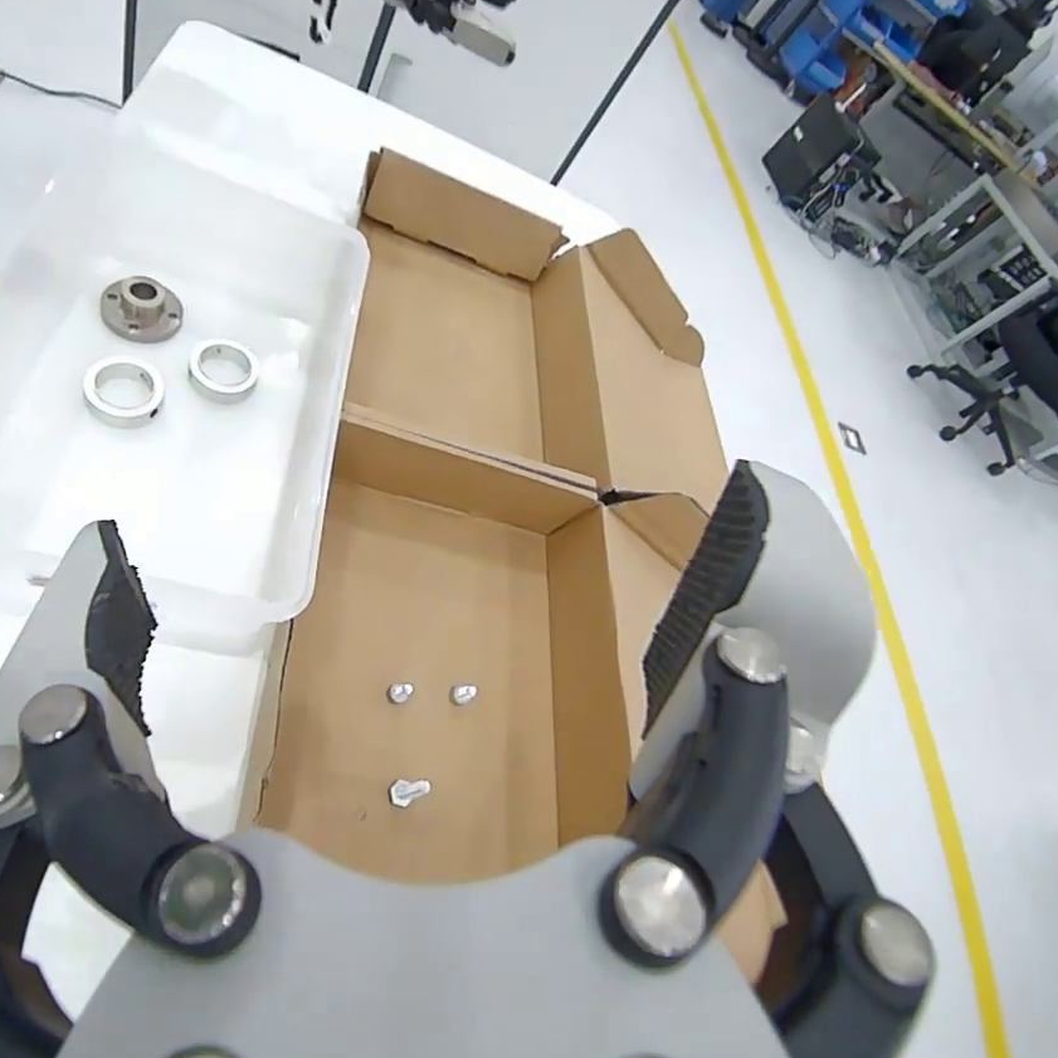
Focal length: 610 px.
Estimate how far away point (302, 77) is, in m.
0.700
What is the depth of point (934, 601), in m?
2.013
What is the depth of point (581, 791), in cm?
38.0
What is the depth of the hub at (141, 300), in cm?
45.3
